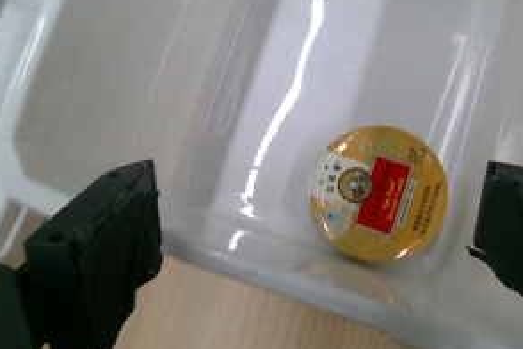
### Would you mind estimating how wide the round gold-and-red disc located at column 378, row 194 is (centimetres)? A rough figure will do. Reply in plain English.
The true width of the round gold-and-red disc located at column 378, row 194 is 7 cm.

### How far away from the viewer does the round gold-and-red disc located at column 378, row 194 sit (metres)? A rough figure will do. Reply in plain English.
From the viewpoint of this photo, the round gold-and-red disc located at column 378, row 194 is 0.21 m away.

